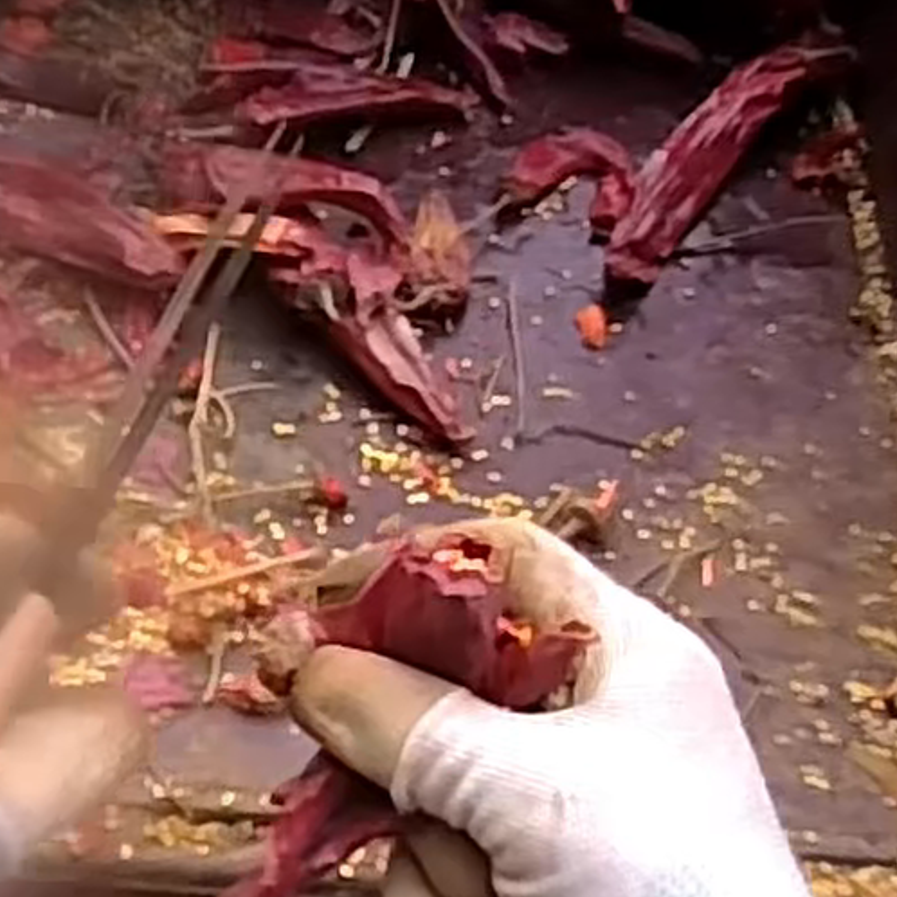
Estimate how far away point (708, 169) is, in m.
0.57
